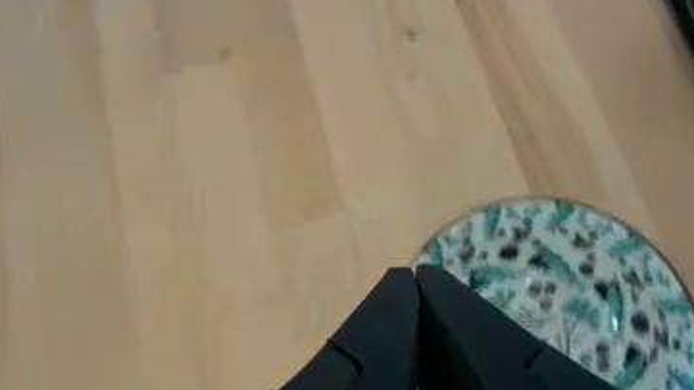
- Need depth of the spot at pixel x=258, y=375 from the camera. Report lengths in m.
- 0.34 meters
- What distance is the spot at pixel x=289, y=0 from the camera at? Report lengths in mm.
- 398 millimeters
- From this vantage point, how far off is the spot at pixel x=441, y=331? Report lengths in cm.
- 8 centimeters
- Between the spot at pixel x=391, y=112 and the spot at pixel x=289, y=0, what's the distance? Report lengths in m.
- 0.11 meters
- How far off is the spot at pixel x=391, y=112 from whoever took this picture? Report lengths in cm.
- 36 centimeters
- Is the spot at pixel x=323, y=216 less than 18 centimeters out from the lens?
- no
